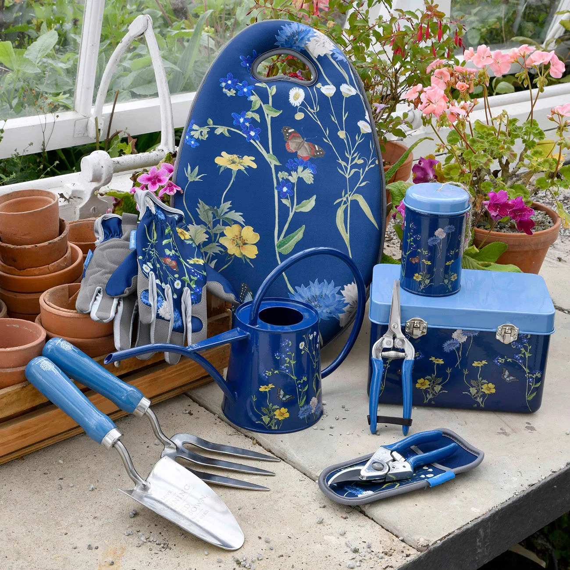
From where the picture was taken, the rectangular tin box is about 4.1 feet away.
Relative to the camera, the hand fork sits at a depth of 3.8 feet.
The segment joining the light blue tin lid seen at (469, 302) and the gardening glove seen at (167, 277) has a length of 1.2 feet.
The camera is separated from the blue watering can by 4.0 feet.
The point at (45, 273) and the hand fork seen at (141, 408) are 0.9 feet apart.
Between the blue watering can seen at (271, 357) and the pruning snips seen at (391, 351), the distance is 0.5 feet.
